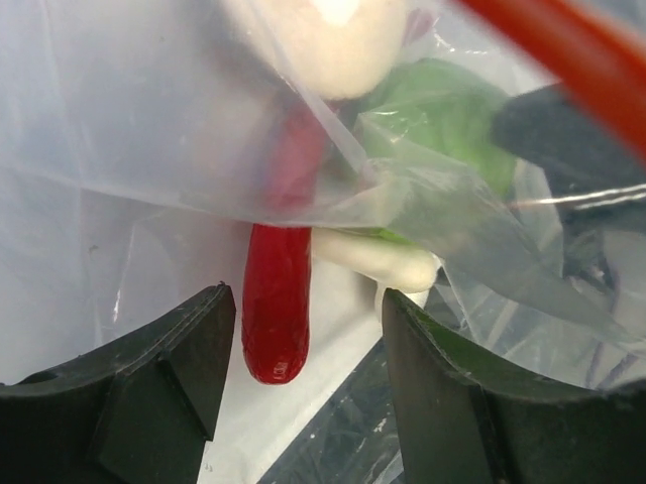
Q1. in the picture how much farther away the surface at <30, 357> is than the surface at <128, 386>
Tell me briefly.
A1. The depth of the surface at <30, 357> exceeds that of the surface at <128, 386> by 73 mm.

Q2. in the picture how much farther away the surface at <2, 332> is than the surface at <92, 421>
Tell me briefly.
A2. The depth of the surface at <2, 332> exceeds that of the surface at <92, 421> by 77 mm.

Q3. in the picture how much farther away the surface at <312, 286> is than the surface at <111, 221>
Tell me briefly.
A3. The depth of the surface at <312, 286> exceeds that of the surface at <111, 221> by 63 mm.

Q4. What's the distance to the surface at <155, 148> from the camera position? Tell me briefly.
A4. Seen from the camera, the surface at <155, 148> lies at a depth of 153 mm.

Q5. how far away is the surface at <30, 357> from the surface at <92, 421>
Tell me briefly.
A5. The distance of the surface at <92, 421> from the surface at <30, 357> is about 106 mm.

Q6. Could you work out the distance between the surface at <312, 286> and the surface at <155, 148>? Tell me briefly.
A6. The distance separating the surface at <312, 286> and the surface at <155, 148> is roughly 97 mm.

